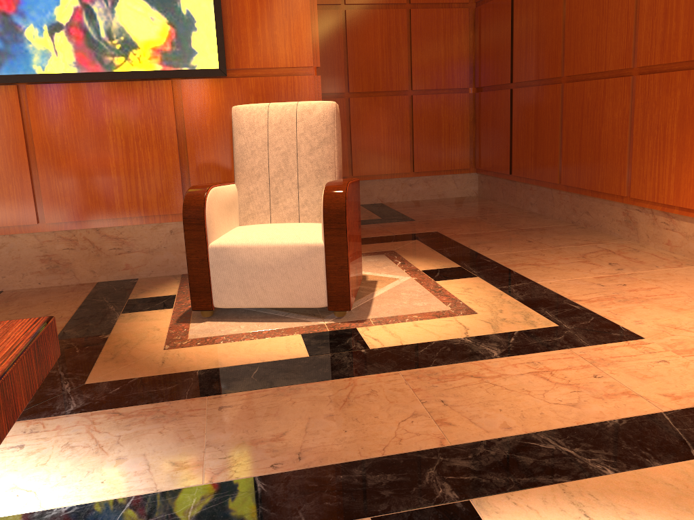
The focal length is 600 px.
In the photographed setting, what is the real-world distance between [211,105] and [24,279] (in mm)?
1447

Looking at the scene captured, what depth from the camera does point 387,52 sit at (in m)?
5.73

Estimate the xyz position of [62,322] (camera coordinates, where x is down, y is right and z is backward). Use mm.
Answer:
(404, -1324, -2797)

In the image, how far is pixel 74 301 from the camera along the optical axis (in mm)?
3123

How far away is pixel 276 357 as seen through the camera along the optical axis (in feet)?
7.48

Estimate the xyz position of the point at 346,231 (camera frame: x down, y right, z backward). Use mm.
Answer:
(-18, -1, -2578)

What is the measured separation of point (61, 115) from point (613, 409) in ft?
9.84

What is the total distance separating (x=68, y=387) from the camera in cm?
210

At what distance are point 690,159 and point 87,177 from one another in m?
3.33

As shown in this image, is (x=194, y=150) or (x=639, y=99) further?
(x=639, y=99)

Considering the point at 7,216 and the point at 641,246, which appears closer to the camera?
the point at 7,216

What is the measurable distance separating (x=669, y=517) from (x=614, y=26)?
3.34 meters

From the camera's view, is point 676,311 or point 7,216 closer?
point 676,311

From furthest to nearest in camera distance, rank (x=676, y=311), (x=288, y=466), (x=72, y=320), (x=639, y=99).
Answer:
1. (x=639, y=99)
2. (x=72, y=320)
3. (x=676, y=311)
4. (x=288, y=466)

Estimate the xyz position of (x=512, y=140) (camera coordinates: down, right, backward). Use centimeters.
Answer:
(-85, 147, -535)

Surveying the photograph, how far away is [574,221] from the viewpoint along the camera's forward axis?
14.9ft

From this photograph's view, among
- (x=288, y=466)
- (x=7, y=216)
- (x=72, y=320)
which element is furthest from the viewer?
(x=7, y=216)

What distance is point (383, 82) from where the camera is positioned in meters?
5.77

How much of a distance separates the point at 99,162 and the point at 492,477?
2.73 metres

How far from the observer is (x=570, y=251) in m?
3.70

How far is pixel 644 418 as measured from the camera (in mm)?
1722

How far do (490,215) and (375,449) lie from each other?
3693mm

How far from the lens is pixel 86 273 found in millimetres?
3468
